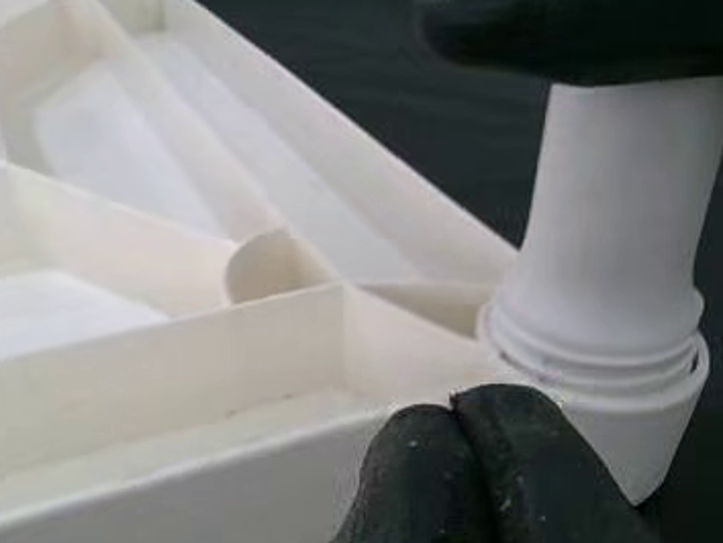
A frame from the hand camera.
Query: quick check: the surface at column 82, row 403 or the surface at column 248, row 297 closer to cam?
Result: surface at column 82, row 403
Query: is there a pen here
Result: No
Query: Need depth of the surface at column 409, row 519 from the camera. Give it in cm. Number only.
Result: 6.9
